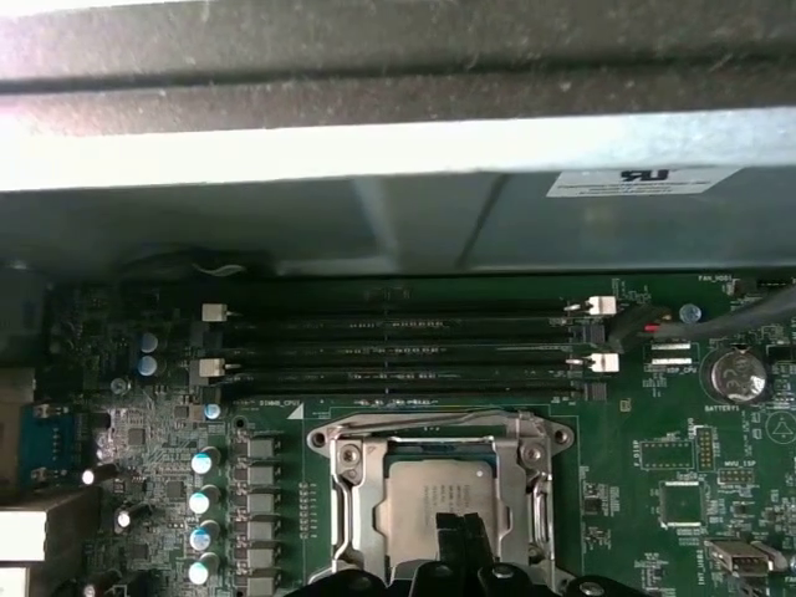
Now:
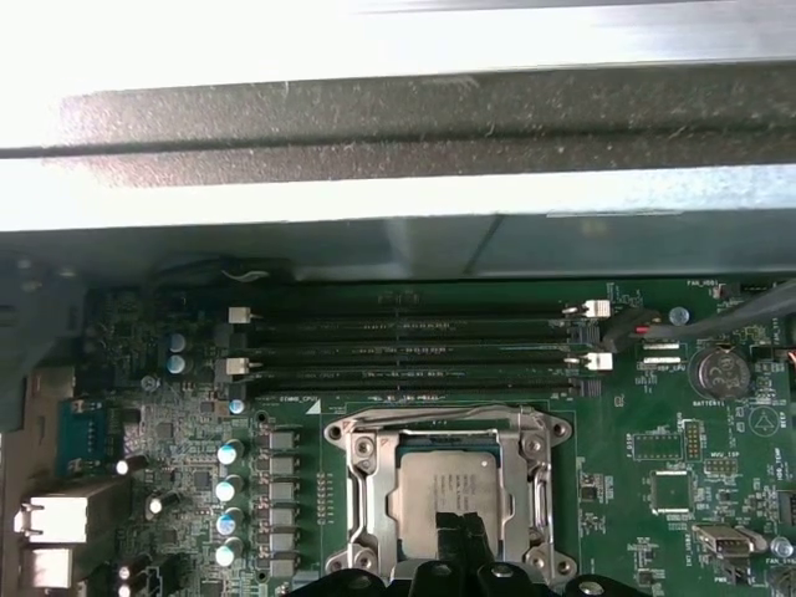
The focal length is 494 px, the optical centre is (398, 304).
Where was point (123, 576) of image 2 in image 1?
[88, 596]
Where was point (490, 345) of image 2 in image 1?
[486, 345]
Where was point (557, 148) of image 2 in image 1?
[561, 85]
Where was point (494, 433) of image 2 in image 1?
[490, 440]
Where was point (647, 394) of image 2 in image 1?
[655, 398]
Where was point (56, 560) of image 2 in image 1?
[12, 579]
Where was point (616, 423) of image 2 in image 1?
[622, 429]
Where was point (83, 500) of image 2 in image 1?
[42, 514]
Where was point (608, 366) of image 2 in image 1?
[614, 367]
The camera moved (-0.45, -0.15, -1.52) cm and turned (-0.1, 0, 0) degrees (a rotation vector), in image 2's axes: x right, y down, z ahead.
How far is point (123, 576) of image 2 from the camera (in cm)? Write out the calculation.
Same point in image 1: (88, 596)
Lens distortion: small
Corrected for the turn = (88, 596) rotated by (0.1, 0, 0) degrees = (88, 595)
Disparity in x = 88 - 123 = -35 px
Pixels from centre = 88 - 398 = -310 px
Depth = (focal length × move right - pixels from centre × move ahead) / disparity = (494 × (-0.45) - (-310) × (-1.52)) / (-35) = (-222.3 - 471.2) / (-35) = -693.5 / (-35) = 19.8 cm
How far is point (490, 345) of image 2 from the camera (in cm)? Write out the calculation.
Same point in image 1: (486, 345)
Lens distortion: small
Corrected for the turn = (486, 345) rotated by (0.1, 0, 0) degrees = (486, 344)
Disparity in x = 486 - 490 = -4 px, too small to triangulate
Depth by eye ≈ 20.7 cm
